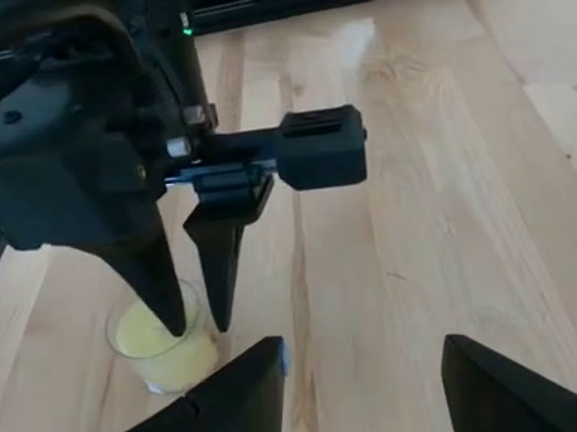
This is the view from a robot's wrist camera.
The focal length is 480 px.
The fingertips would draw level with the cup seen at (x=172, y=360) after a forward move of 13 centimeters.
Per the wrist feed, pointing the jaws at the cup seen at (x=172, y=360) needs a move down.
